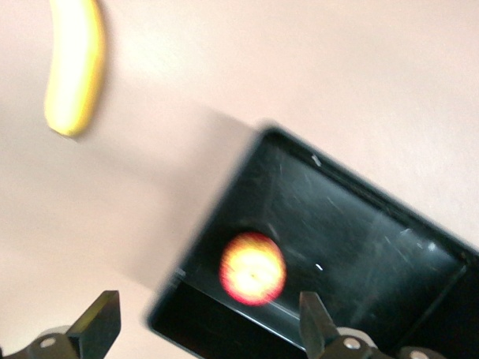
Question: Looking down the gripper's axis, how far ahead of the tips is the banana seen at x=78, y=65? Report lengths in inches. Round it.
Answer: 7 inches

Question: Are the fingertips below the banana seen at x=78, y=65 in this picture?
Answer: Yes

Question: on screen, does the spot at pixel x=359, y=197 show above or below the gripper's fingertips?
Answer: Above

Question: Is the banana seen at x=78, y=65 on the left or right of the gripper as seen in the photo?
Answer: Left

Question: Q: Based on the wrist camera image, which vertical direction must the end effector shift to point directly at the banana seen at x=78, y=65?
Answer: Up

